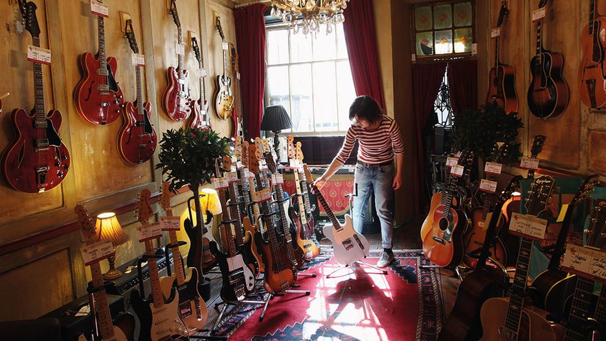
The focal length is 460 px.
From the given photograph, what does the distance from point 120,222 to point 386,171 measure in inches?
96.7

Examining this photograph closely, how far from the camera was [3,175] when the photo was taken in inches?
110

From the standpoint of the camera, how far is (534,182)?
2.17 meters

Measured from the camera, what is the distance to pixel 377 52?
5.82m

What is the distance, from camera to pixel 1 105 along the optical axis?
276cm

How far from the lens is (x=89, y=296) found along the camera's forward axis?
241 cm

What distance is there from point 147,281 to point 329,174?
1930 millimetres

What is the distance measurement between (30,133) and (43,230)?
64 cm

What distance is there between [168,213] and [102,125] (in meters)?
1.10

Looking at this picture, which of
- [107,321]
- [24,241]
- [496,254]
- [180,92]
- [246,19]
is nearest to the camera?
[107,321]

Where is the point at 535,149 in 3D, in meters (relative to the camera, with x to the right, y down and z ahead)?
(1.86, -0.17, 3.63)

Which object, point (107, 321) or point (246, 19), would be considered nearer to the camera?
point (107, 321)

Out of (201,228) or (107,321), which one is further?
(201,228)

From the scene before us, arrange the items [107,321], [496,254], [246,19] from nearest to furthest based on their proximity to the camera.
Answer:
[107,321] → [496,254] → [246,19]

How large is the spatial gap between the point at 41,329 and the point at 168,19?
3370mm

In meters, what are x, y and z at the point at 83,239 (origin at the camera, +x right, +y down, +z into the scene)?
(-1.18, 0.38, 2.46)

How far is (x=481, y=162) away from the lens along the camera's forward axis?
18.9ft

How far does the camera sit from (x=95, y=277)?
7.85 ft

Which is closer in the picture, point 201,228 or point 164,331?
point 164,331

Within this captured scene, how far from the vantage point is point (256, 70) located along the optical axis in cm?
620

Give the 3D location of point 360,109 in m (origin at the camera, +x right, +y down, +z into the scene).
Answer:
(0.54, -0.56, 4.25)

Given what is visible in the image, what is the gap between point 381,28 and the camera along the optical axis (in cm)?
581

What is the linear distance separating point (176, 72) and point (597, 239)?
3946 mm
